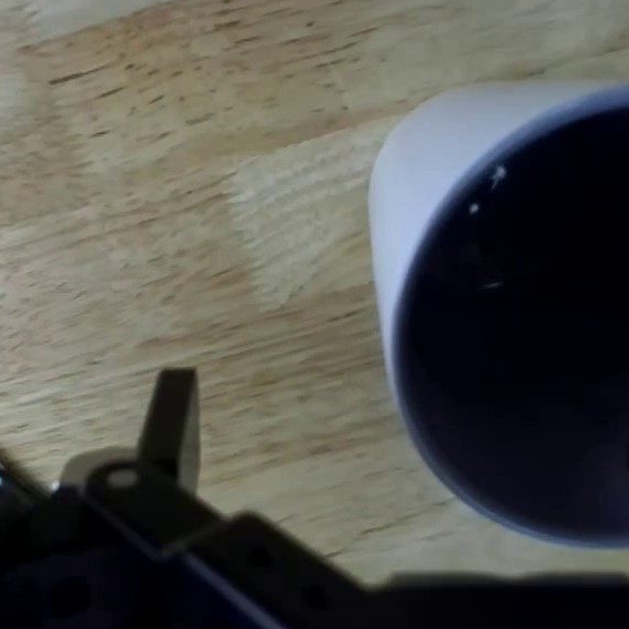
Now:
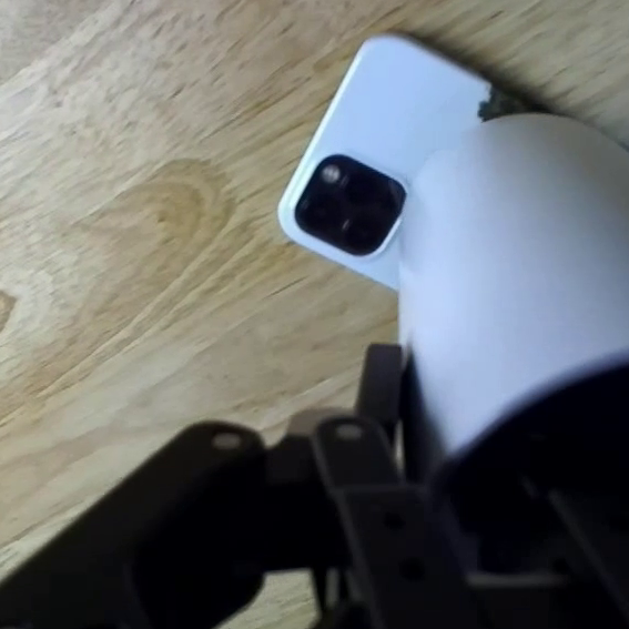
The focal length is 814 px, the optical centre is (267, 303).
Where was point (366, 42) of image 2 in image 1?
out of view
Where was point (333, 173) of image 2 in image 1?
out of view
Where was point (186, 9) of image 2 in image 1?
out of view
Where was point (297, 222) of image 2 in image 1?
out of view
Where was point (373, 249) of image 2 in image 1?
out of view
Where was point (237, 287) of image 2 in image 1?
out of view
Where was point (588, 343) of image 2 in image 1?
out of view
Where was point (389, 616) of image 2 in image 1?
on the gripper
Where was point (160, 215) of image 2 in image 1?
out of view
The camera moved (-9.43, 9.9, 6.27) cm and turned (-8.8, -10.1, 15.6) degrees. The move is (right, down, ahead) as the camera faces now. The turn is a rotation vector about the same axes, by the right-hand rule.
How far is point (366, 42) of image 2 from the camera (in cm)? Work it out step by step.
Match in image 1: out of view, so can't triangulate
Depth by eye ≈ 24.3 cm
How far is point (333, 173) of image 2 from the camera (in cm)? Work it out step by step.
Match in image 1: out of view, so can't triangulate
Depth by eye ≈ 26.1 cm
